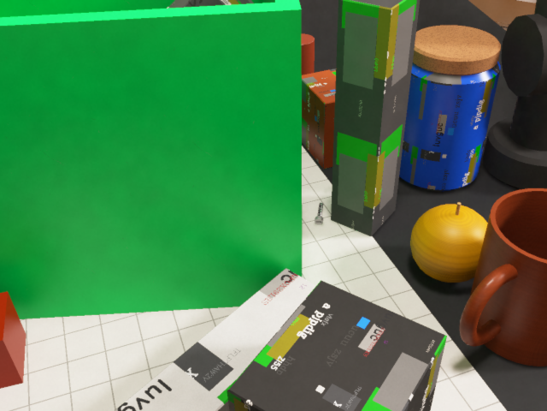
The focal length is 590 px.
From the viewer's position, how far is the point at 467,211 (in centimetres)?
44.0

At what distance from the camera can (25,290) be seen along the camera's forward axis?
42.0cm

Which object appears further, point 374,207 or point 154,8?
point 154,8

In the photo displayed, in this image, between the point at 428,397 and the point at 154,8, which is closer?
the point at 428,397

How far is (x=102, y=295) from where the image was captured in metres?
0.427

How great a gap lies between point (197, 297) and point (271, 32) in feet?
0.675

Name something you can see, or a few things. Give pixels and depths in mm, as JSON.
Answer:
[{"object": "jar", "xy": [449, 106], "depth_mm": 491}, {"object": "mug", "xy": [534, 287], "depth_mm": 355}]

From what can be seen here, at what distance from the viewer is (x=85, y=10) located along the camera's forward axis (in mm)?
587

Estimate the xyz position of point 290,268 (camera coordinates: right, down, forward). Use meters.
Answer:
(0.012, 0.044, 0.420)

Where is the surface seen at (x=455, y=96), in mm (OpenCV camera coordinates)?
(148, -89, 485)

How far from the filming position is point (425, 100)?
1.632 feet

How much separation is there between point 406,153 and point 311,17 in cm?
44.9

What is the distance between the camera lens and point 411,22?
0.415m

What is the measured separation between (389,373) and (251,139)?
0.155 meters

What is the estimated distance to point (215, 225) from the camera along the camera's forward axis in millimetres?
393

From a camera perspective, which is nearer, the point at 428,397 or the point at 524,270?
the point at 428,397

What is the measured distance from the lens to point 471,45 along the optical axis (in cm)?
48.9

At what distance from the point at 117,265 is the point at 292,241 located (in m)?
0.123
